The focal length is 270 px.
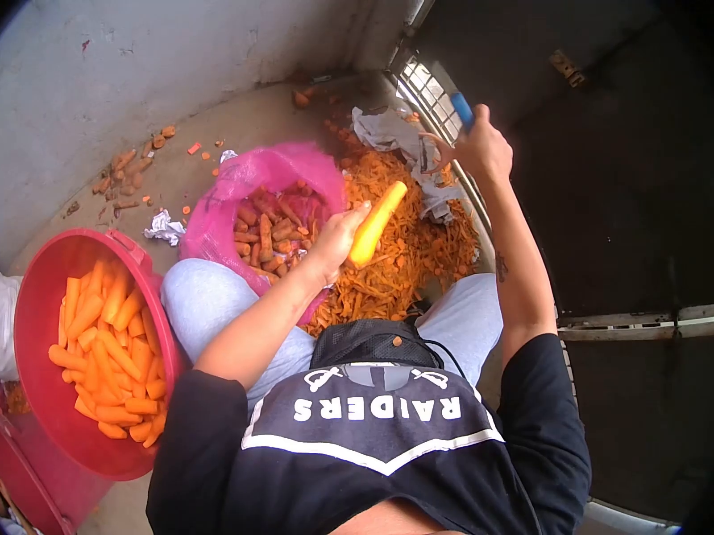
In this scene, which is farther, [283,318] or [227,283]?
[227,283]

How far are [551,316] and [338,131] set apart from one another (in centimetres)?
104.2

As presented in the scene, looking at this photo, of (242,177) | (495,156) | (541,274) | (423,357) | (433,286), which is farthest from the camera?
(433,286)

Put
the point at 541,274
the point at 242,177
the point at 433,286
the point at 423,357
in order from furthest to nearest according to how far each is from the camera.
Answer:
the point at 433,286 > the point at 242,177 > the point at 423,357 > the point at 541,274

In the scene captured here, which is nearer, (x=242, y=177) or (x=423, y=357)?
(x=423, y=357)

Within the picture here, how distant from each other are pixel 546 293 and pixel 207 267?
46.4cm

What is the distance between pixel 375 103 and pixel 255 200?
2.623ft

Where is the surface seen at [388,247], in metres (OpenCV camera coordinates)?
(0.099, -0.065, 0.869)

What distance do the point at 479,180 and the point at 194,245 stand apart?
58.0 centimetres

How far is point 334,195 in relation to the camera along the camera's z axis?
75.2cm

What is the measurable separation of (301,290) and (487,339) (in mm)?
415

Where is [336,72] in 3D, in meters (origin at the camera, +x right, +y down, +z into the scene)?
(-0.089, -1.005, 1.135)

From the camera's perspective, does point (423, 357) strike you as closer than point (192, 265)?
No

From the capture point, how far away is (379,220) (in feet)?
1.143

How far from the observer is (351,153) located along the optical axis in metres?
1.031

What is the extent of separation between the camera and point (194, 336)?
0.321 m

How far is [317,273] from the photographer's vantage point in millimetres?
326

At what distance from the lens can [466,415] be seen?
217 millimetres

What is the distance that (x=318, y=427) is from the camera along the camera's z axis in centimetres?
20.6

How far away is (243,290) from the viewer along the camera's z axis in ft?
1.272

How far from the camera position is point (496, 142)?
32.3 cm

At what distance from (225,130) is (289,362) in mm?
982

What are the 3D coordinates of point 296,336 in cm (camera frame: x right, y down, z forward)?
(-10.2, 11.8, 44.9)
